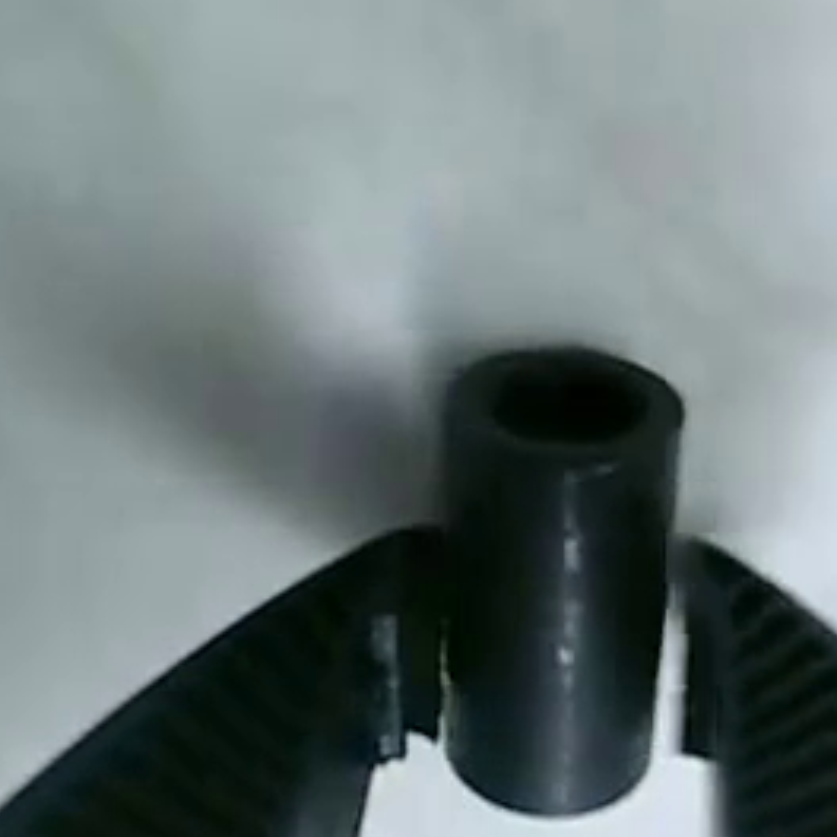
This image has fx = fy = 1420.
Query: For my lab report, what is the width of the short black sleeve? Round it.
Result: 0.02 m.
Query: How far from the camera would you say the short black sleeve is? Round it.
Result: 0.11 m.
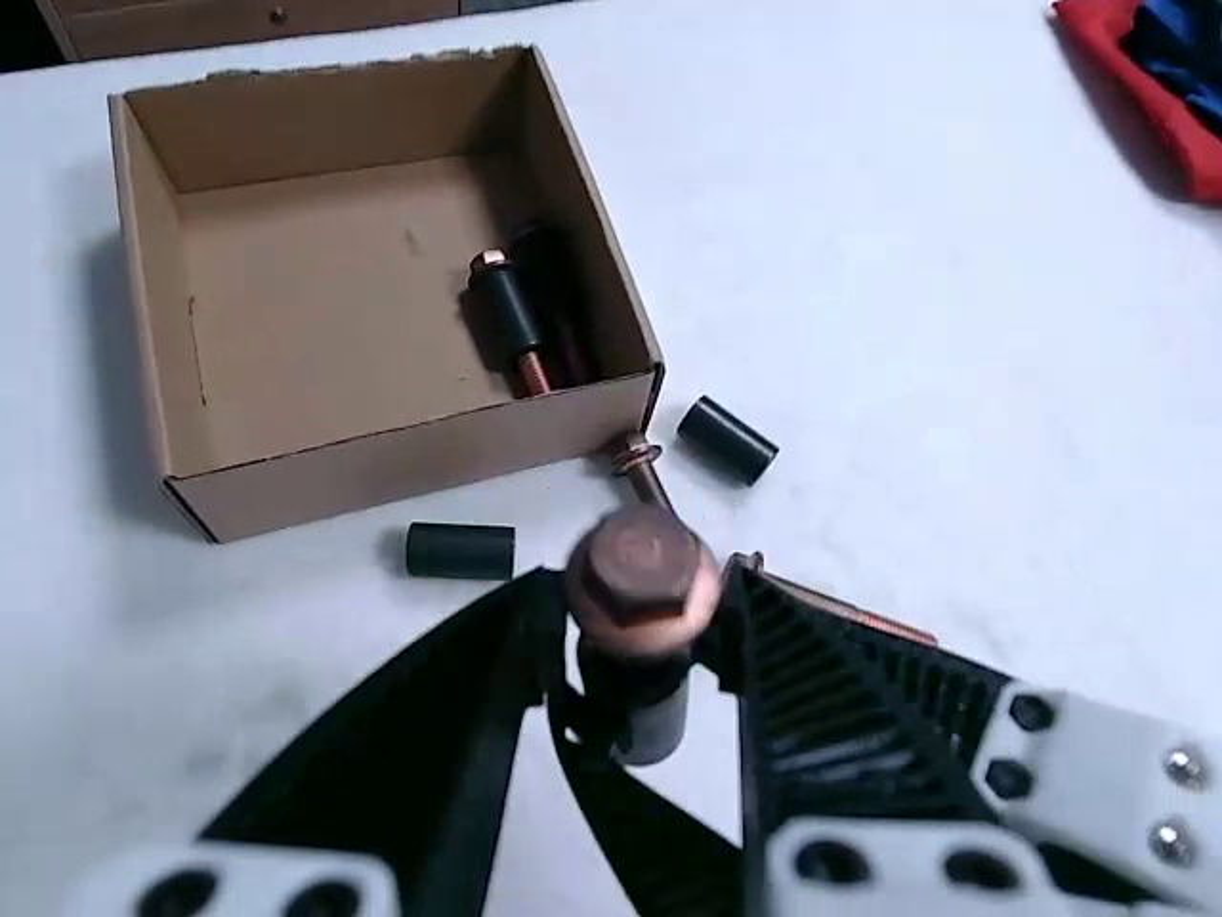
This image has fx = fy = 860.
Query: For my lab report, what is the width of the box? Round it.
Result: 0.15 m.
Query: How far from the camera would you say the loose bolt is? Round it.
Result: 0.30 m.
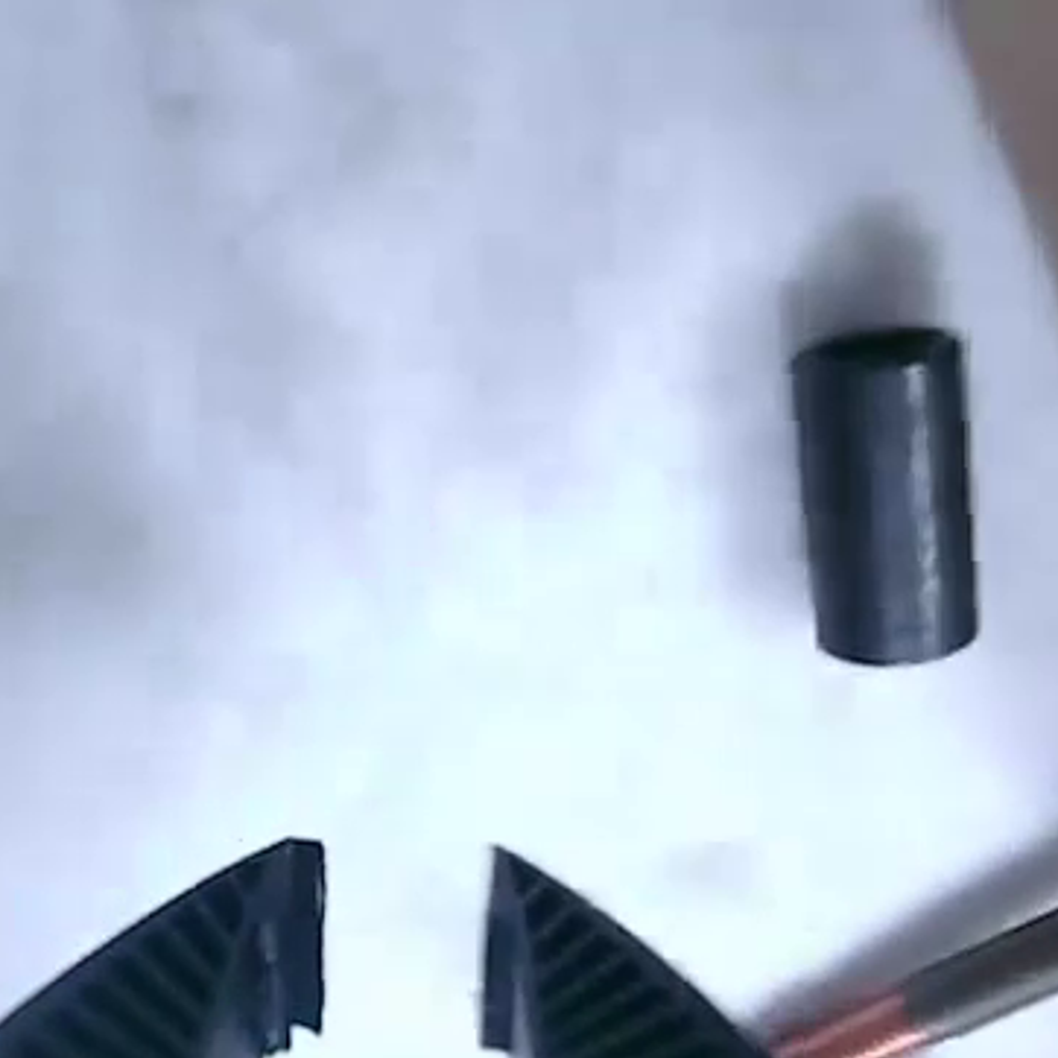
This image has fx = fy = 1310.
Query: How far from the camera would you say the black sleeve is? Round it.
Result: 0.14 m.
